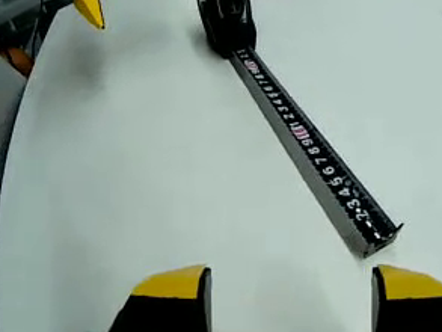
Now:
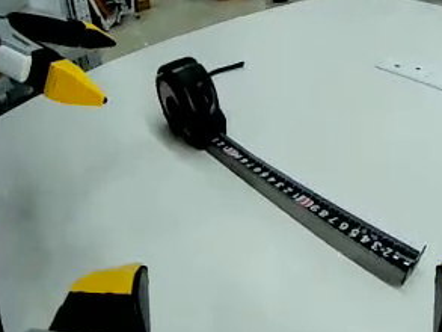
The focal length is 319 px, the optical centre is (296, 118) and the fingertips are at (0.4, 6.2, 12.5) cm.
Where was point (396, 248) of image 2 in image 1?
[374, 214]
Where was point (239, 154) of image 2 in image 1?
[257, 69]
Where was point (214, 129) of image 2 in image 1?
[243, 40]
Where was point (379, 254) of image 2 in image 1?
[351, 214]
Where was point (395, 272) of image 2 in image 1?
[359, 240]
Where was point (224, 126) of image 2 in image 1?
[253, 38]
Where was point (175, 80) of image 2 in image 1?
out of view
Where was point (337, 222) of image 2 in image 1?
[323, 164]
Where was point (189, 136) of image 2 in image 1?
[215, 42]
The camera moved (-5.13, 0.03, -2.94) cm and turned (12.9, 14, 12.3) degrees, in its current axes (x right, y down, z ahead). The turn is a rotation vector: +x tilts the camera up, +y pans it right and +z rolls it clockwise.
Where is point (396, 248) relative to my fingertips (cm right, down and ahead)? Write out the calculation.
Match in image 1: (374, 214)
Lens distortion: too large to triangulate
Estimated depth ≈ 20.1 cm
Right of the camera ≈ 7.0 cm
Down from the camera ≈ 9.0 cm
From the fingertips = (right, down, depth) − fingertips = (7.0, 9.0, 20.1) − (0.4, 6.2, 12.5) = (6.6, 2.8, 7.6) cm
Would closing now pinch that exact spot? no
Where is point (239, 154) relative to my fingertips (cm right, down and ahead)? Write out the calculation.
Match in image 1: (257, 69)
Lens distortion: small
Without the rotation = (257, 69) rotated by (-12.9, -14, -12.3) degrees = (172, 159)
Shift in x = 172 − 239 = -67 px
Pixels from centre = 172 − 296 = -124 px
Depth = (focal length × move right − pixels from centre × move ahead) ÷ shift = (319 × (-5.13) − (-124) × (-2.94)) ÷ (-67) = (-1636.47 − 364.56) ÷ (-67) = -2001.03 ÷ (-67) = 29.9 cm
Right of the camera = (x − centre x) × depth ÷ focal length = (239 − 296) × 29.9 ÷ 319 = -5.3 cm
Down from the camera = (y − centre y) × depth ÷ focal length = (154 − 118) × 29.9 ÷ 319 = 3.4 cm
From the fingertips = (right, down, depth) − fingertips = (-5.3, 3.4, 29.9) − (0.4, 6.2, 12.5) = (-5.7, -2.8, 17.4) cm
Would closing now pinch that exact spot? no
